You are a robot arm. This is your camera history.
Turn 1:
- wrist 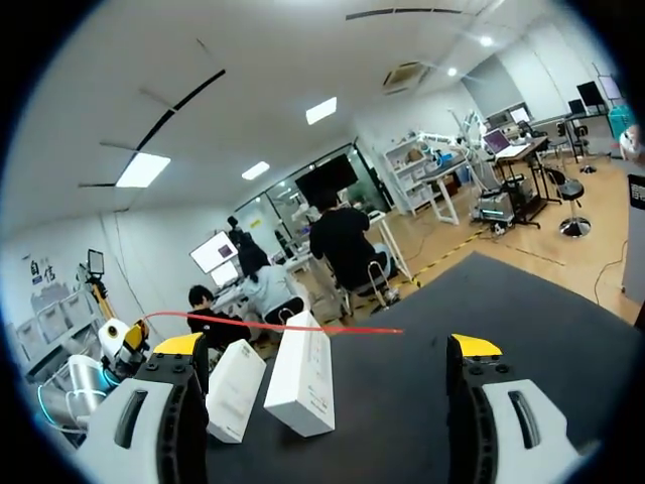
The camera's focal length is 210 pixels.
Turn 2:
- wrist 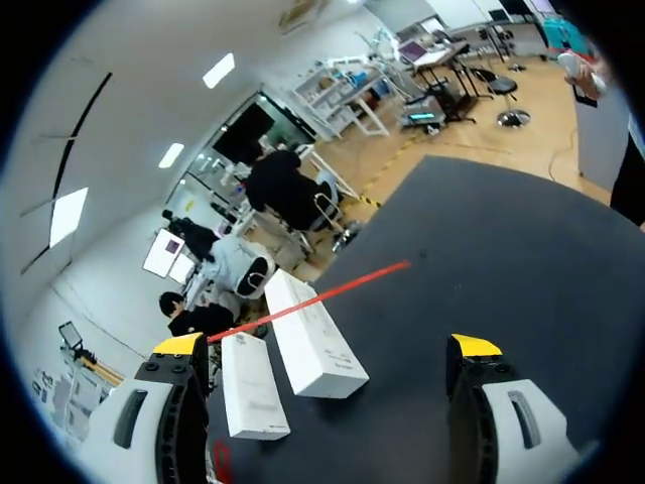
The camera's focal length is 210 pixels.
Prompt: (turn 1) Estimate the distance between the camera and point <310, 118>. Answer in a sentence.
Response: It's about 3.34 m away.

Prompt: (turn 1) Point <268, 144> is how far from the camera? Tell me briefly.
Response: Depth: 3.57 m.

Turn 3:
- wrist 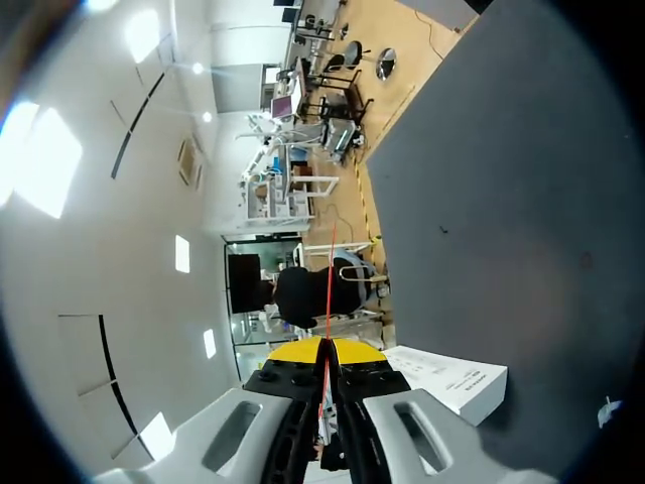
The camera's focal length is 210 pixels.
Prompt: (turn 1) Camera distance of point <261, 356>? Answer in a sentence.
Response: I'd estimate 2.12 m.

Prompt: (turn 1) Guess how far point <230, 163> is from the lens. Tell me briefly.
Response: 3.39 m.

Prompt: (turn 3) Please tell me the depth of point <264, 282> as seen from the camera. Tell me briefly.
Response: About 1.61 m from the camera.

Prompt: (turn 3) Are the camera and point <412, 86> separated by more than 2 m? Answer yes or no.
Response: no

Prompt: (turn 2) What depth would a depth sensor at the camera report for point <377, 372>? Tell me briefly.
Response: About 0.29 m.

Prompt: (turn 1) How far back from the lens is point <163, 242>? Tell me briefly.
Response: About 2.68 m from the camera.

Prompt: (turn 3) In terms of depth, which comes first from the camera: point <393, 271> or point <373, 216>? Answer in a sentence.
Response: Point <393, 271> is closest.

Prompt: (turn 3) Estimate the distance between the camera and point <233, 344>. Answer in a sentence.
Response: It's 5.01 m away.

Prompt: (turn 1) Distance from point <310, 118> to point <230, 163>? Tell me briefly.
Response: Roughly 1.68 m.

